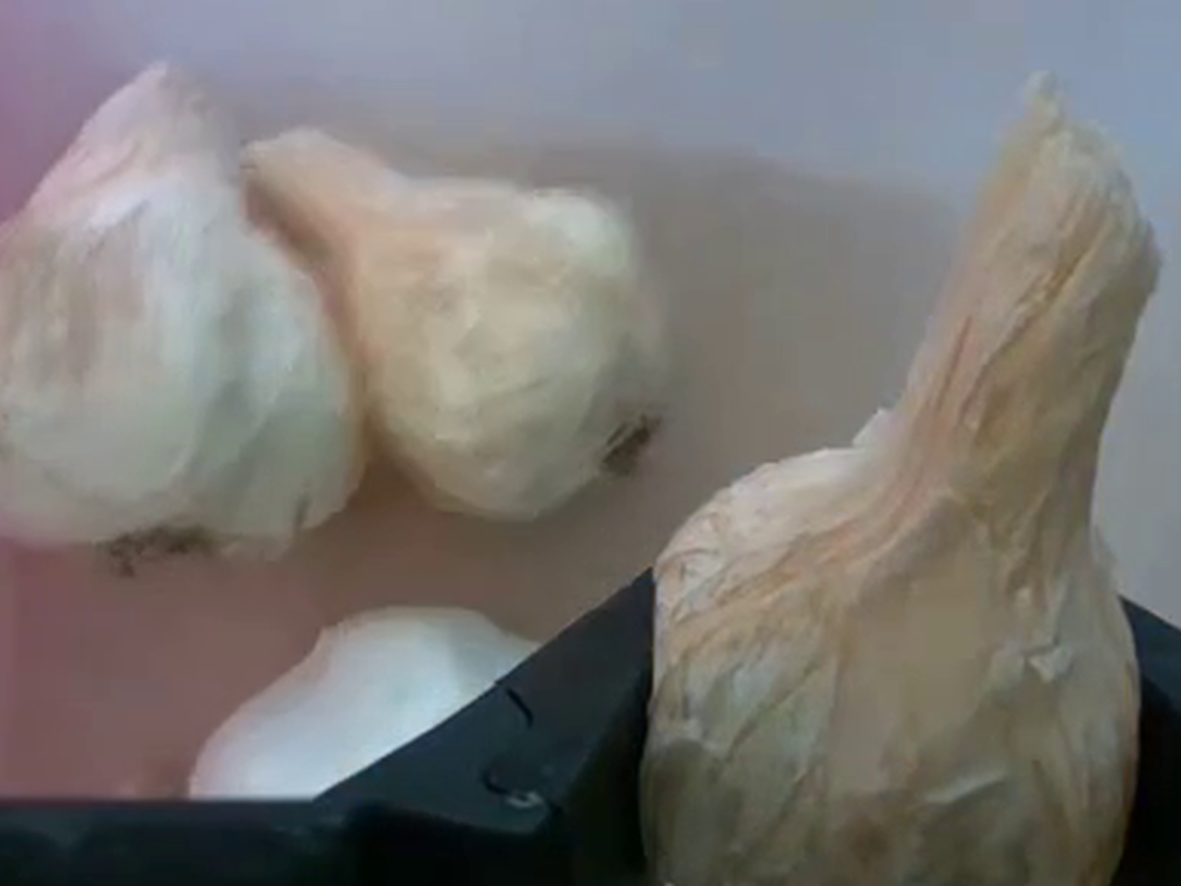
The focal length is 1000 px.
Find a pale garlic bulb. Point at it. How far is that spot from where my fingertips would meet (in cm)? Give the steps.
Where the fingertips would meet: pixel (831, 610), depth ~ 11.0 cm
Pale garlic bulb: pixel (133, 412), depth ~ 9.8 cm
Forward = object depth - fingertip depth = 9.8 - 11.0 = -1.2 cm
Right of the fingertips ~ -7.0 cm
Down from the fingertips ~ -2.1 cm
Straight-line distance = sqrt(forward**2 + right**2 + down**2) = sqrt((-1.2)**2 + (-7.0)**2 + (-2.1)**2) = 7.4 cm
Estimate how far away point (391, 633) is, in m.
0.121
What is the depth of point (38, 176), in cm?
13.7
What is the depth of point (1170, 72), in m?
0.185
